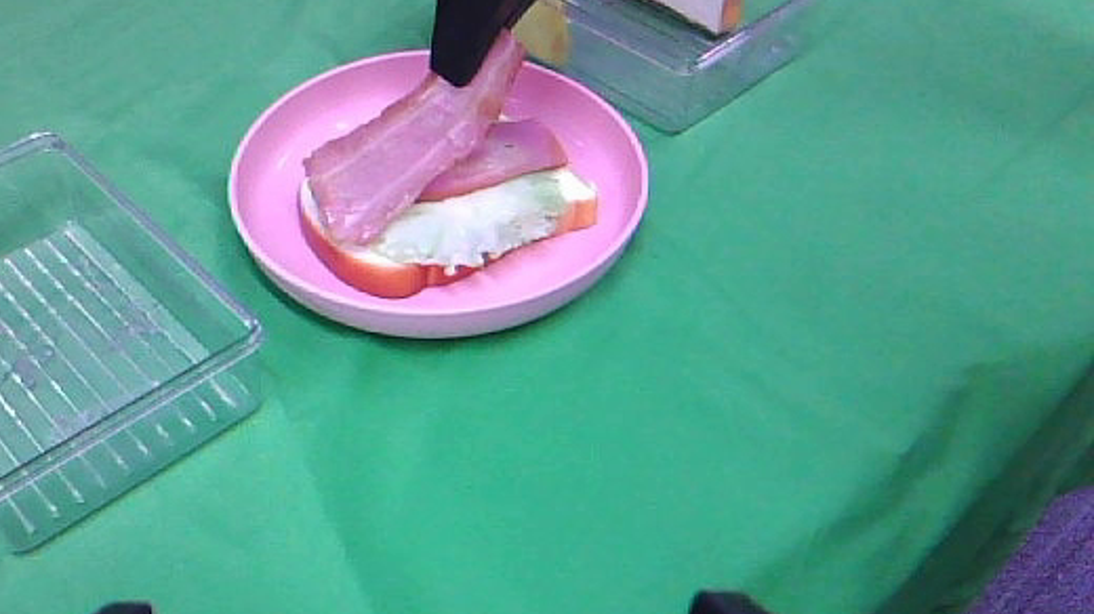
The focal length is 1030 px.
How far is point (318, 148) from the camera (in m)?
0.571
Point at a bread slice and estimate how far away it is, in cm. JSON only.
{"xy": [436, 242], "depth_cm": 49.7}
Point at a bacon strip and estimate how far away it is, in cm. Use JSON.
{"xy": [371, 171], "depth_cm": 51.6}
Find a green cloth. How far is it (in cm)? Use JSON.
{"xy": [423, 579], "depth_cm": 40.6}
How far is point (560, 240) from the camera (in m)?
0.518
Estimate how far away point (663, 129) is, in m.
0.589
